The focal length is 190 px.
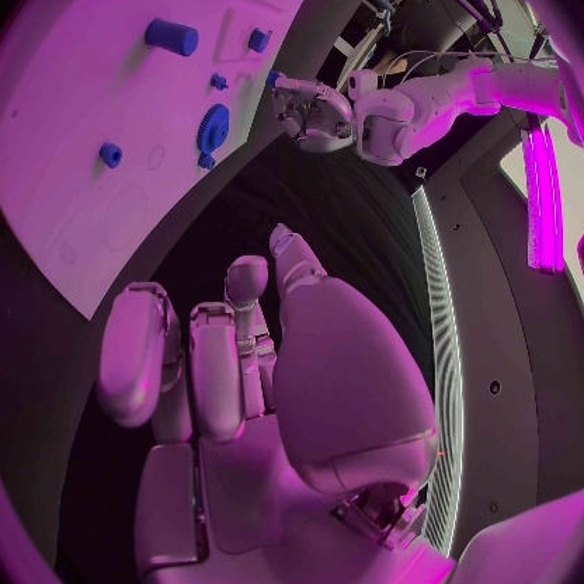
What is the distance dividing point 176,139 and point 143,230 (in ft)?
0.337

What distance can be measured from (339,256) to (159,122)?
104.0cm

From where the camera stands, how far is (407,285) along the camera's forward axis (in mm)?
1531

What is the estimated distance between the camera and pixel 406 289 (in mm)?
1493

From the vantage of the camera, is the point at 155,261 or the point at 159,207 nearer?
the point at 159,207

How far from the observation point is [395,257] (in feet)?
5.016

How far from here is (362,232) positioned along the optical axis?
1.328 metres

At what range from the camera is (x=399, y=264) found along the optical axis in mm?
1548

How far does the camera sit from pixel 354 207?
4.502 ft

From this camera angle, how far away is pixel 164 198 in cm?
21.4

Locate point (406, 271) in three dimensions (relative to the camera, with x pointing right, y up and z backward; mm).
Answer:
(1083, 163, -1593)

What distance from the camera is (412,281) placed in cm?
162.1

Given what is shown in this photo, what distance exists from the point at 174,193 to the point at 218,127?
97mm

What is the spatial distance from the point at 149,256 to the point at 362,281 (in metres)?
1.128

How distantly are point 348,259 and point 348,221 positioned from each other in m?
0.270

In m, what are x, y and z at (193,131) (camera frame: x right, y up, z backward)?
(-0.126, 0.165, -0.190)

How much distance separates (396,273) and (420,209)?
1.703 metres

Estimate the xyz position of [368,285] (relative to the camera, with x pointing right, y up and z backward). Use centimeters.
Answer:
(50.1, 3.6, -117.7)

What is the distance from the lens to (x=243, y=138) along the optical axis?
0.351 meters
